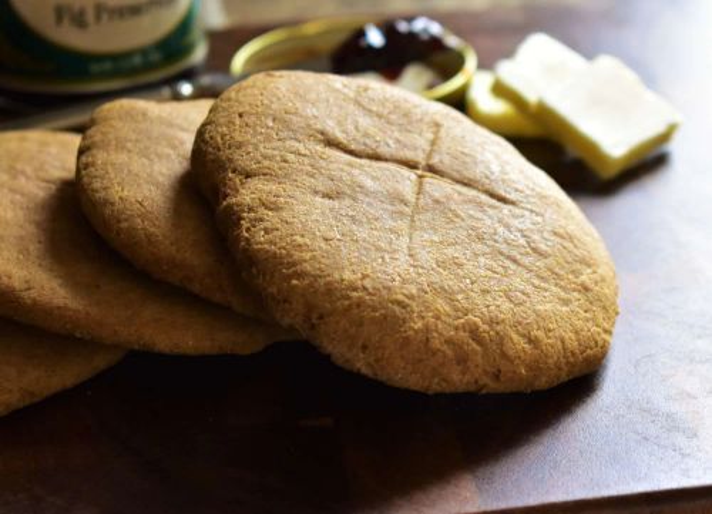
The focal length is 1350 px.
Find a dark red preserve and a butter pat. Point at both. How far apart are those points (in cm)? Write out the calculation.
Dark red preserve: at (389, 46), depth ≈ 43.0 cm
Butter pat: at (607, 116), depth ≈ 40.3 cm
Difference in the image plane ≈ 6.9 cm
Depth difference = 43.0 - 40.3 = 2.7 cm
Total distance = √(difference in the image plane² + depth difference²) = √(6.9² + 2.7²) = 7.4 cm
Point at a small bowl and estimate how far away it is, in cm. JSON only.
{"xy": [329, 40], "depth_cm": 45.2}
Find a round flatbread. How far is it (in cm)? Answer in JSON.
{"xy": [406, 237], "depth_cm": 31.5}
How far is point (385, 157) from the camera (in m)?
0.333
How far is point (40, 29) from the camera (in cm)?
40.2
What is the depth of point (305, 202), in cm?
31.4
